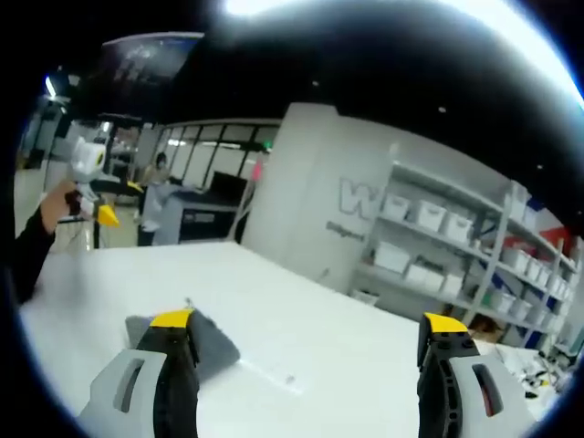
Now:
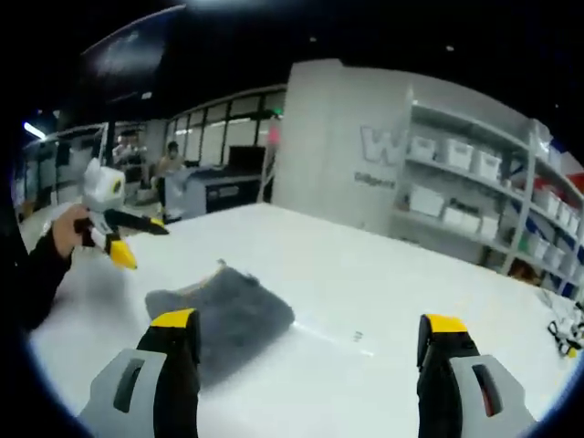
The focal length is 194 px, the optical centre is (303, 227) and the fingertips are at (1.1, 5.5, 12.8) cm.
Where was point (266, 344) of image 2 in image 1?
[215, 377]
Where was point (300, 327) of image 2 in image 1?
[245, 364]
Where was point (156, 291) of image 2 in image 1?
[132, 316]
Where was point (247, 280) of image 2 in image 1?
[207, 321]
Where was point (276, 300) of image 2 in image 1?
[227, 342]
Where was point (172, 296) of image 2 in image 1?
[146, 320]
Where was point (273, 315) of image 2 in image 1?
[223, 354]
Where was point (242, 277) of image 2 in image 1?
[203, 317]
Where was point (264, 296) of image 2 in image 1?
[218, 336]
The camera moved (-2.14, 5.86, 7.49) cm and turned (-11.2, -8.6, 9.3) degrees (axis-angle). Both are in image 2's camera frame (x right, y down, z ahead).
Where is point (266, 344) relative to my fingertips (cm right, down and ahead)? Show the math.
Same point in image 1: (215, 377)
Lens distortion: too large to triangulate
Depth ~ 23.7 cm
Right of the camera ~ -5.2 cm
Down from the camera ~ 16.7 cm
Offset = (right, down, depth) - fingertips = (-5.2, 16.7, 23.7) - (1.1, 5.5, 12.8) = (-6.3, 11.2, 10.9) cm
Between the fingers? no
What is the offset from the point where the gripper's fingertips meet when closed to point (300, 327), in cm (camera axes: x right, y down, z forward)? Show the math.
Same point in image 1: (245, 364)
Lens distortion: too large to triangulate
Depth ~ 30.0 cm
Right of the camera ~ -0.5 cm
Down from the camera ~ 17.0 cm
Offset = (right, down, depth) - fingertips = (-0.5, 17.0, 30.0) - (1.1, 5.5, 12.8) = (-1.6, 11.5, 17.2) cm
Between the fingers? no
